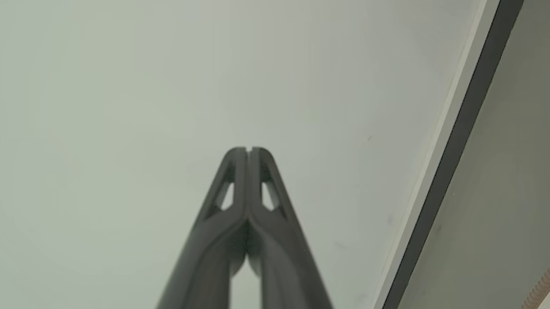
For this photo, is the point at 506,7 or the point at 385,180 closer to the camera? Tell me briefly.
The point at 506,7 sits closer.
For this photo, is the point at 368,28 or the point at 471,252 closer to the camera? Tell me briefly.
The point at 368,28 sits closer.
What's the distance to the point at 342,127 from the camera position? Tell me briefly.
Somewhere near 71.8 centimetres.
From the camera, how far is the point at 207,155? Tell me briefly.
About 71.5 centimetres.
Depth estimate for the point at 464,272, please. Tell me briefly.
77.0 centimetres from the camera.
